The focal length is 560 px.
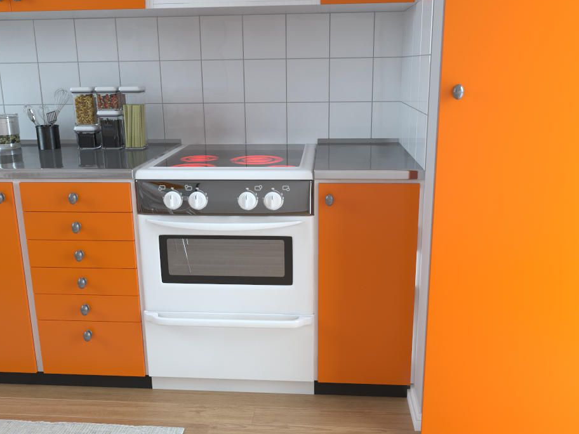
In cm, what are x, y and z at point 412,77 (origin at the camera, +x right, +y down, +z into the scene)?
(46, -52, 211)

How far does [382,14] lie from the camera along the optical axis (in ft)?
7.73

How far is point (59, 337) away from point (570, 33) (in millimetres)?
1941

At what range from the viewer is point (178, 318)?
200 cm

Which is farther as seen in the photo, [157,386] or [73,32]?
[73,32]

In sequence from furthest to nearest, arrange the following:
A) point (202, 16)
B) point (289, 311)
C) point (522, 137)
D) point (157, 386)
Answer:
1. point (202, 16)
2. point (157, 386)
3. point (289, 311)
4. point (522, 137)

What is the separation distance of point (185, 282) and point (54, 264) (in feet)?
1.57

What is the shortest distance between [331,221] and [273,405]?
2.35 ft

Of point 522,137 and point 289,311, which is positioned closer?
point 522,137

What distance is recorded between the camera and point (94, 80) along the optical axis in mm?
2506

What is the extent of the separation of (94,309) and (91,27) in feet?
4.08

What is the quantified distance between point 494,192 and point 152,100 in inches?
62.1

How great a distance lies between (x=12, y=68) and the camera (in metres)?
2.52

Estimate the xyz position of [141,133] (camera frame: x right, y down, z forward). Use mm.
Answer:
(-622, -351, 2345)

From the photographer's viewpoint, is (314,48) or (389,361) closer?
(389,361)

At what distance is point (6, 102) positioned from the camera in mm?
2558

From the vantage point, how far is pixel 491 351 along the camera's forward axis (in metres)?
1.71

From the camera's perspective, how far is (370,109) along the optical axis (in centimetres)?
246

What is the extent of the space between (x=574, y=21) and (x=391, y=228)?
0.81m

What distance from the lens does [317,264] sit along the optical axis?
197cm

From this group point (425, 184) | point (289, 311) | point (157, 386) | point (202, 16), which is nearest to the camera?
point (425, 184)

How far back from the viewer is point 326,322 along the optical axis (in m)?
2.01

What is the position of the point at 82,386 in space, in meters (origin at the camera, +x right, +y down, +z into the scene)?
(-0.80, 0.66, 2.18)
